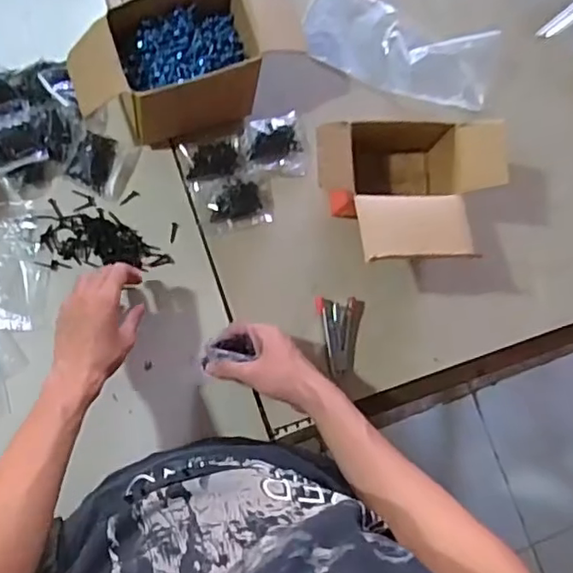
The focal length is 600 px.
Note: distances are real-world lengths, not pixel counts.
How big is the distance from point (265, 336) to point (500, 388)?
3.597 ft

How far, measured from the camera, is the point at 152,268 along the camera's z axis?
68.2 cm

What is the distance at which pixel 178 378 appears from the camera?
2.188 feet

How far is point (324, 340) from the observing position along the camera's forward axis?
2.315 ft

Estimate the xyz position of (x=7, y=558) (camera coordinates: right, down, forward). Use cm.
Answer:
(-18.2, 17.8, 35.6)

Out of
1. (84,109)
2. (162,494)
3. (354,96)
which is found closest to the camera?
(162,494)

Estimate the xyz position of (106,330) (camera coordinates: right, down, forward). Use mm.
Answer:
(-171, 41, 548)

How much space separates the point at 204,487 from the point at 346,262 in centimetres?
39.9

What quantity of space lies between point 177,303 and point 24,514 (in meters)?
0.331

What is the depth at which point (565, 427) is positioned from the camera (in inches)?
60.86

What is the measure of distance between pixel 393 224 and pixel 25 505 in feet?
1.464

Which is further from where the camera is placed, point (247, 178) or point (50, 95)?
point (247, 178)

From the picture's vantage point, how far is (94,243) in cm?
66.7

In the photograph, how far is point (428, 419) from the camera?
1.528 metres

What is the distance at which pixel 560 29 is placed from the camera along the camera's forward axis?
0.843 m

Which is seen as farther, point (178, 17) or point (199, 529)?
point (178, 17)

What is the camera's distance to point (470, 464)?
5.084 feet

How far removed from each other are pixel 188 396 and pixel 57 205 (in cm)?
26.7

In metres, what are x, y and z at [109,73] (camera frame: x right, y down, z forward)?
(-0.187, -0.223, 0.630)

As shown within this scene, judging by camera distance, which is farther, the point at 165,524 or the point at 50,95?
the point at 50,95

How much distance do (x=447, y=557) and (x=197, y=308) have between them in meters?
0.379

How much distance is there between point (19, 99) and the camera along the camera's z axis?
0.657 metres

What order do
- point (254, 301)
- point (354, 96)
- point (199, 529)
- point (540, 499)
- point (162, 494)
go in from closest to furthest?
point (199, 529) < point (162, 494) < point (254, 301) < point (354, 96) < point (540, 499)
